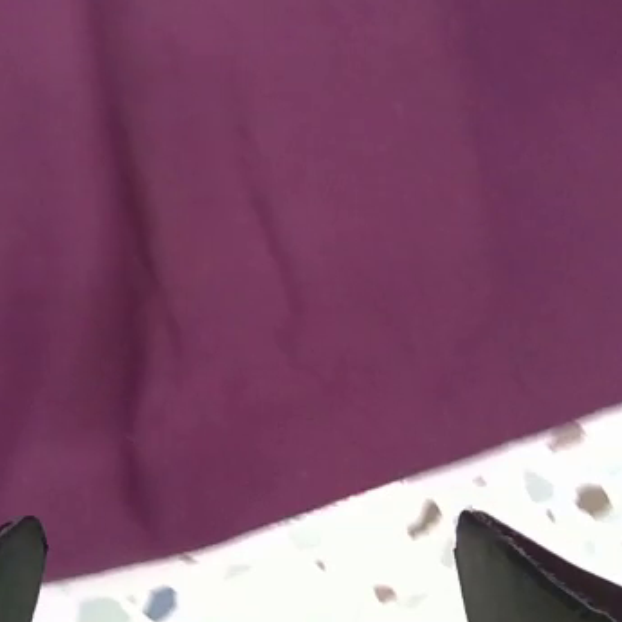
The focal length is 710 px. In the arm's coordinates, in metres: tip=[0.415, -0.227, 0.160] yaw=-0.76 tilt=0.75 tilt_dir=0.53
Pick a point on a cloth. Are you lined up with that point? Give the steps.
Cloth: pixel (159, 264)
Where the gripper would land if lowered vertically: (181, 432)
Offset right in the picture ≈ -0.008 m
Offset up in the picture ≈ 0.061 m
Picture right, in the arm's axes = (cos(yaw), sin(yaw)) = (cos(-0.76), sin(-0.76)) = (0.725, -0.689)
Picture up, in the arm's axes = (-sin(yaw), cos(yaw)) = (0.689, 0.725)
Move = offset right · picture right + offset up · picture up = -0.008 · (0.725, -0.689) + 0.061 · (0.689, 0.725) = (0.036, 0.050) m
New position = tip + move = (0.415, -0.227) + (0.036, 0.050) = (0.451, -0.177) m
Length of the move = √(0.036² + 0.050²) = 0.062 m
Lined up (within 0.02 m)? 0.062 ≥ 0.02, so no
